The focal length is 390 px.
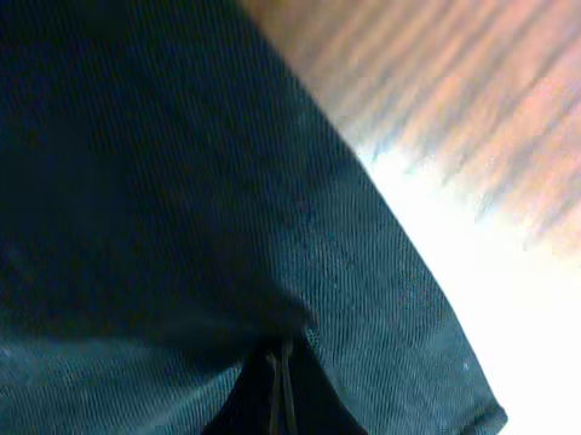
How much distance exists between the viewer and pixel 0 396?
9.0 centimetres

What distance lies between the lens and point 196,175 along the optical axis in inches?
2.93

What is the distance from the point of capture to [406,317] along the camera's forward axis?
3.88 inches

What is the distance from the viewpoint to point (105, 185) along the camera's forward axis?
73 mm

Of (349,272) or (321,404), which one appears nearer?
(321,404)

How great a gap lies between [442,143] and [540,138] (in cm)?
2.2

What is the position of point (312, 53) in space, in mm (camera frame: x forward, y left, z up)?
(68, -4, 29)

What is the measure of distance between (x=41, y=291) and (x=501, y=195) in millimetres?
100

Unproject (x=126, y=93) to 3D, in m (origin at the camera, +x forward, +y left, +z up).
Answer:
(0.067, 0.029, 0.022)

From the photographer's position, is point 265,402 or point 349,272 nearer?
point 265,402

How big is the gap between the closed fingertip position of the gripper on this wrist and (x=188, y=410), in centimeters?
2.8

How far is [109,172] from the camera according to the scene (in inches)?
2.85

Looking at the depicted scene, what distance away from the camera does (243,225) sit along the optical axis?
0.258 feet

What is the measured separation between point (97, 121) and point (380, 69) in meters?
0.052

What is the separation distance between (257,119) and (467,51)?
4.0 cm

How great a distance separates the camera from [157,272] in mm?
80

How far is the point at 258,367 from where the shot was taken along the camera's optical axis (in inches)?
2.84

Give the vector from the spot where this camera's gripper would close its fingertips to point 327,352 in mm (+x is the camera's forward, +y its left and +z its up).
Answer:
(2, -12, 1)

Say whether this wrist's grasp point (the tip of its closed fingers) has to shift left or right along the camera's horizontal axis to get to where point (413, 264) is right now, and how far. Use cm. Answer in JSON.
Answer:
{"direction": "right", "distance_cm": 3.2}

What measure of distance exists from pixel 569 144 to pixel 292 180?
0.060 meters

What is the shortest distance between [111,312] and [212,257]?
0.026 metres

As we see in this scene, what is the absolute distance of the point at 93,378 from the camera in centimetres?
9.2

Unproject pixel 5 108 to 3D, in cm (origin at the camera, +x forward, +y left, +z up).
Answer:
(6.5, 4.9, 1.9)

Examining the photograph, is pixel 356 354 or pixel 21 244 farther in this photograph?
pixel 356 354
